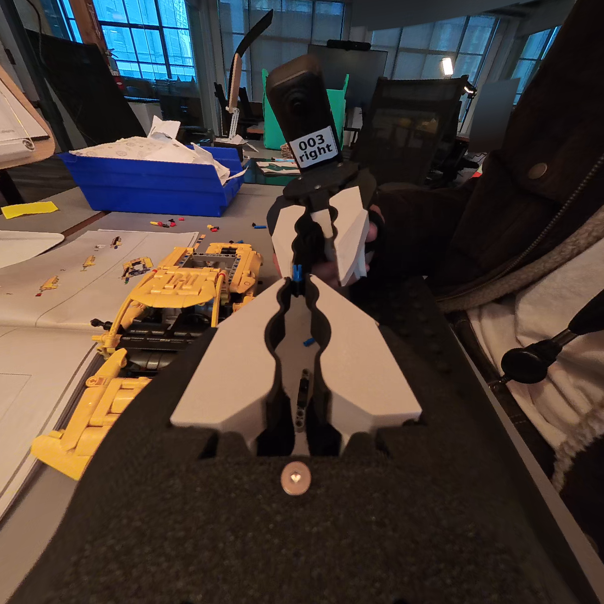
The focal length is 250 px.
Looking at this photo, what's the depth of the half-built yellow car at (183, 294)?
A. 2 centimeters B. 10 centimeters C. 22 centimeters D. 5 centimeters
C
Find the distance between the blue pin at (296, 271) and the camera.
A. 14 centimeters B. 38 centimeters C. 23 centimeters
A
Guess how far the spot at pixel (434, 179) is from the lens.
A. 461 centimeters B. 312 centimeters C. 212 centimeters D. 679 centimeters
B
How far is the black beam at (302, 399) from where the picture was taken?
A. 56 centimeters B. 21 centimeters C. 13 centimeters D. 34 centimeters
B
